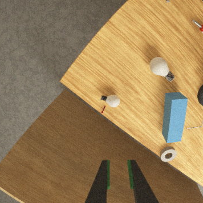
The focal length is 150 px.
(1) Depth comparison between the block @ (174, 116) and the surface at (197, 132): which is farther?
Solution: surface at (197, 132)
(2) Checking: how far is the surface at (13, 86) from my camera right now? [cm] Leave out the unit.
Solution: 111.7
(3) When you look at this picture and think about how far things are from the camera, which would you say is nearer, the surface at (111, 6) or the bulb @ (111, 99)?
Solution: bulb @ (111, 99)
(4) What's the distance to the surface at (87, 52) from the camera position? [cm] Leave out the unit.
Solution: 40.1
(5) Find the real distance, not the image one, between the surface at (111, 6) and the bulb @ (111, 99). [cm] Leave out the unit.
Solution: 77.4
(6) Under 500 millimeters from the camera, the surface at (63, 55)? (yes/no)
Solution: No.
